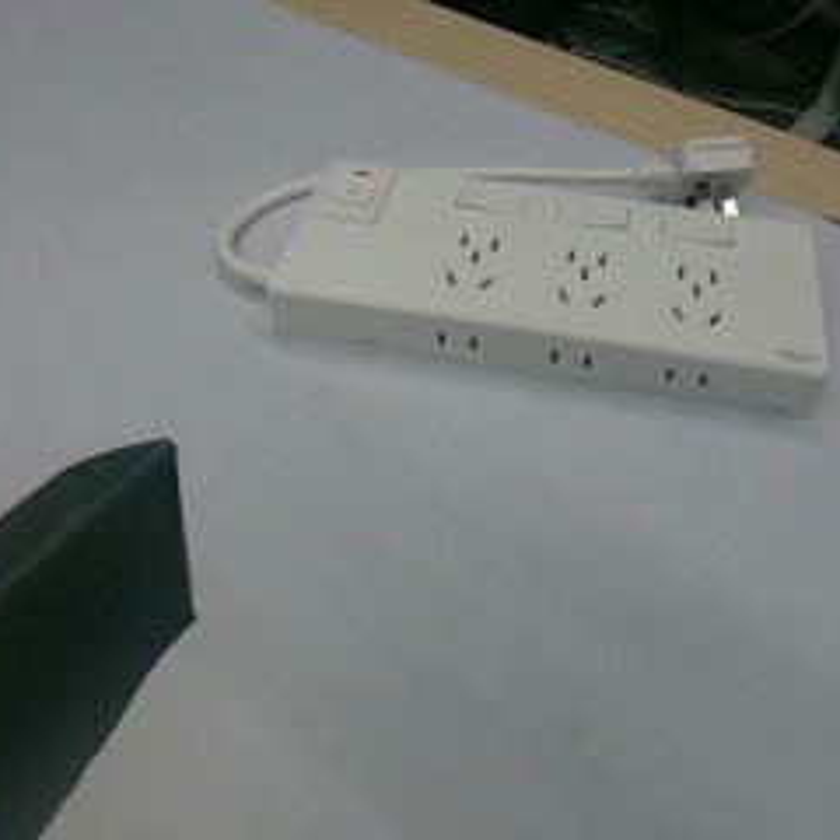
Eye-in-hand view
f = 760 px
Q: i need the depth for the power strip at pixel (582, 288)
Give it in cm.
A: About 29.5 cm from the camera.
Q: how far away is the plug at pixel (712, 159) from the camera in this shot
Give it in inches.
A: Roughly 13.2 in from the viewpoint.
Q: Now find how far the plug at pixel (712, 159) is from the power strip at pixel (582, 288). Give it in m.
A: I get 0.099 m.
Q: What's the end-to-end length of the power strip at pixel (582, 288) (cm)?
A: 21.1 cm or so.
